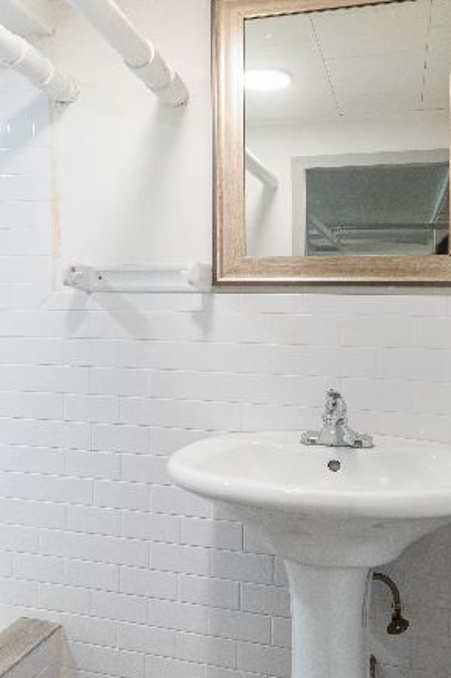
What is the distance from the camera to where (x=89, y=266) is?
1.92 metres

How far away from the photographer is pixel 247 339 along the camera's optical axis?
1.86m

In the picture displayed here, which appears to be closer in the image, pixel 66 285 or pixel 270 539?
pixel 270 539

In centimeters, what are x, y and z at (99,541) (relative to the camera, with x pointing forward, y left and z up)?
(196, 37, -60)

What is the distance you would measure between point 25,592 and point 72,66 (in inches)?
62.6

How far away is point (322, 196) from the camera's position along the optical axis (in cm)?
179

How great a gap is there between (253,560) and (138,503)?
0.36m

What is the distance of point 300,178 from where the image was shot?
5.93 ft

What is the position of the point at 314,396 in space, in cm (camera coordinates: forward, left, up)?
(182, -23, -15)

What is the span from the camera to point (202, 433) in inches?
74.2

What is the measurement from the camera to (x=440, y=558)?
1.75 m

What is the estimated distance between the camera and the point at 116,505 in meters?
1.95

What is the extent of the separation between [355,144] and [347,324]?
46 centimetres

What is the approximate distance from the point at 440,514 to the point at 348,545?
0.19 metres

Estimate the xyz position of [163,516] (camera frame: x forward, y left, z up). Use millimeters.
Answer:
(1919, 181, -509)

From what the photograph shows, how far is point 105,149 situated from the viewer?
1.95 metres

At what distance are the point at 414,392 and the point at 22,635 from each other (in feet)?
4.22

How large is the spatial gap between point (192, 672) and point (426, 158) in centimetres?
152

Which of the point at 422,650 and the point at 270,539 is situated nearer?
the point at 270,539

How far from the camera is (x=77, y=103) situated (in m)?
1.96

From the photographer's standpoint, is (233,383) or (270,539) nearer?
(270,539)
